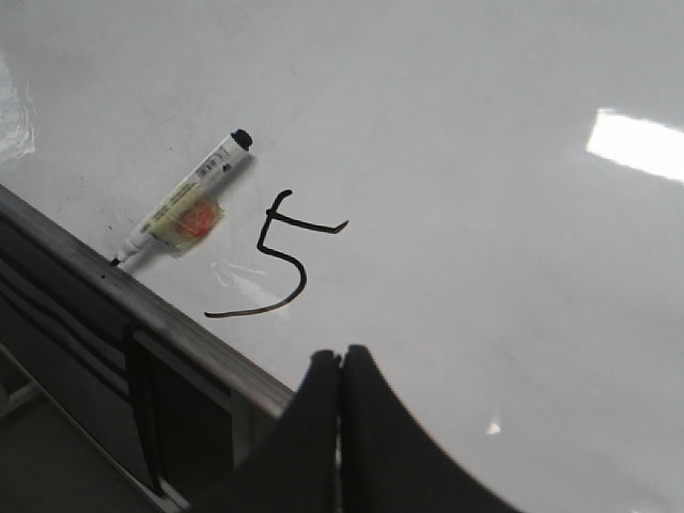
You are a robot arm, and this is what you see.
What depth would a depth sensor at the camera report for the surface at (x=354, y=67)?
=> ~357 mm
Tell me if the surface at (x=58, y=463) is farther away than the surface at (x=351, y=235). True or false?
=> true
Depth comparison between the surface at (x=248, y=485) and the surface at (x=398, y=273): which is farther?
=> the surface at (x=398, y=273)
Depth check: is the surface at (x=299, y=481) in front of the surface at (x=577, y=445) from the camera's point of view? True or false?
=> true
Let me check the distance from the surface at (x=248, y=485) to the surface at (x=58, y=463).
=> ~1372 mm
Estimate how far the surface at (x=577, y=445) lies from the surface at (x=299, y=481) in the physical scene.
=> ~227 mm
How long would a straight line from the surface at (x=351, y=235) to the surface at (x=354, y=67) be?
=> ~120 mm
